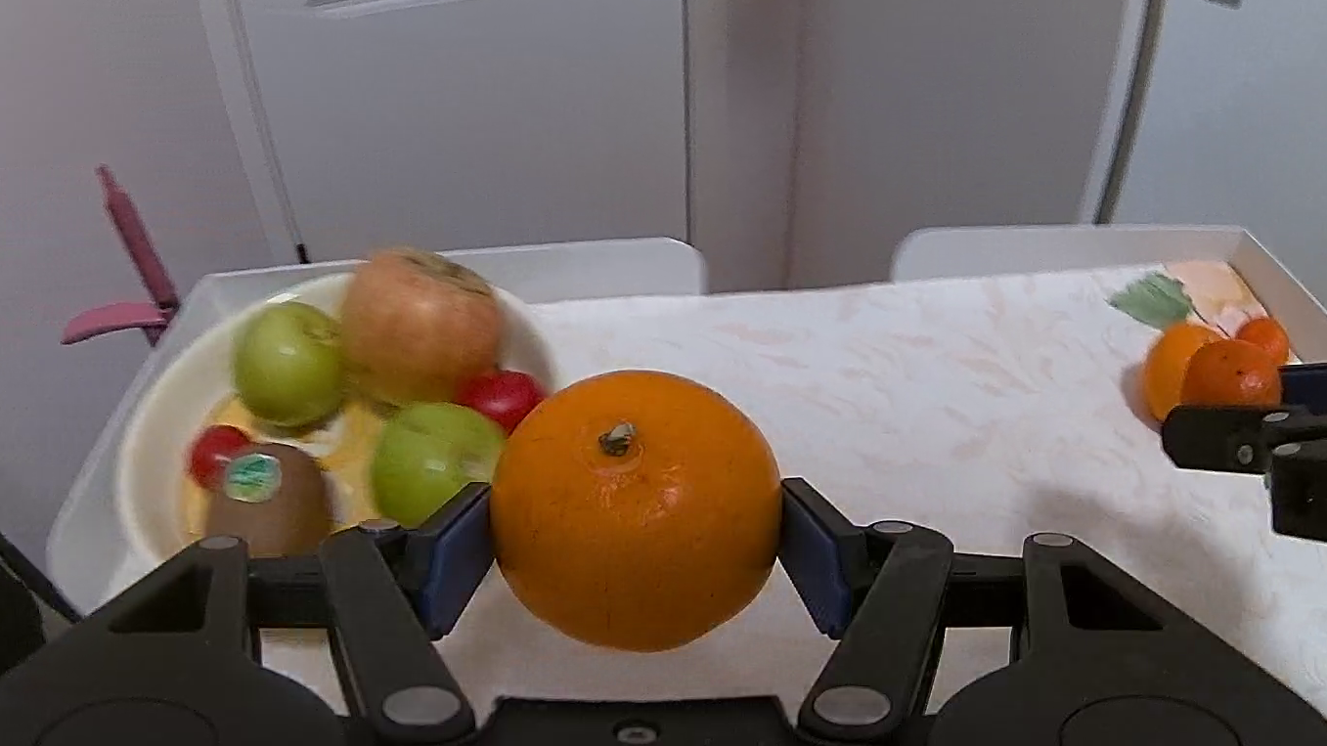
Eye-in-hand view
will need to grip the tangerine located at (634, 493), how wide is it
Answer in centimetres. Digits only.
5.4
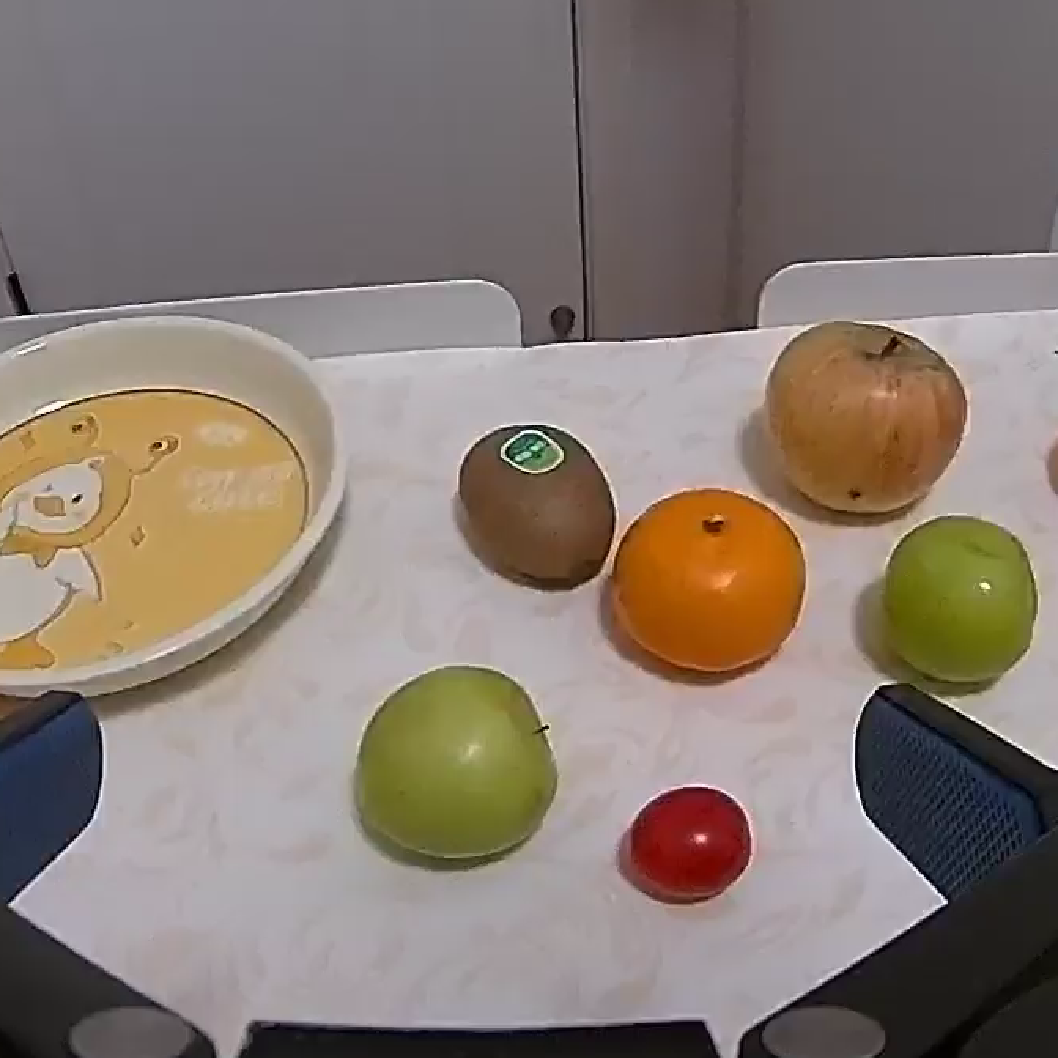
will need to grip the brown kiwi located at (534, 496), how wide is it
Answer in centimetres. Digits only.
5.4
